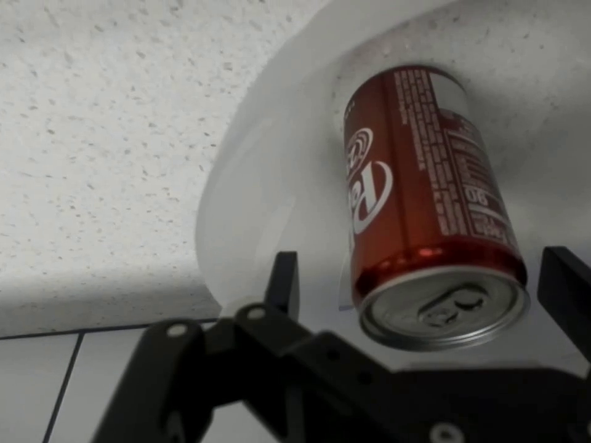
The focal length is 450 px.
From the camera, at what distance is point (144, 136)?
0.742ft

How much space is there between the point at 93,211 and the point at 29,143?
0.05m

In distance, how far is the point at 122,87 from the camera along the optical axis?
204 mm

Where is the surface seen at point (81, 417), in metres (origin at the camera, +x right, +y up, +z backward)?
(-0.157, -0.144, -0.348)

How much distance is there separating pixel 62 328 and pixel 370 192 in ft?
1.10

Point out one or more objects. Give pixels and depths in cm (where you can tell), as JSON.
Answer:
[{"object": "dr pepper can", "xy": [423, 171], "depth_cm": 14.7}, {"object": "clear bowl", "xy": [263, 203]}]

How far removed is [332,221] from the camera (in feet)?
0.79

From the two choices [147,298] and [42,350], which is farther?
[42,350]

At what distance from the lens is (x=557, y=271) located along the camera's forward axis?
0.454ft

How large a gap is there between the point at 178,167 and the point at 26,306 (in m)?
0.21

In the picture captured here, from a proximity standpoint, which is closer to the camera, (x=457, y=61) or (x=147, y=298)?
(x=457, y=61)

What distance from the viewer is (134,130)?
224 millimetres

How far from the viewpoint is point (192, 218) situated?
0.28 m

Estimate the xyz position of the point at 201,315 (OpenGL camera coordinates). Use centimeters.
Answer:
(-7.6, -7.6, -37.2)

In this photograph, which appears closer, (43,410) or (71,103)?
(71,103)

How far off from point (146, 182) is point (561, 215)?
0.23 metres

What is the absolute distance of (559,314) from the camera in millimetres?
138

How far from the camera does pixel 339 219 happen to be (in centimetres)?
24.3
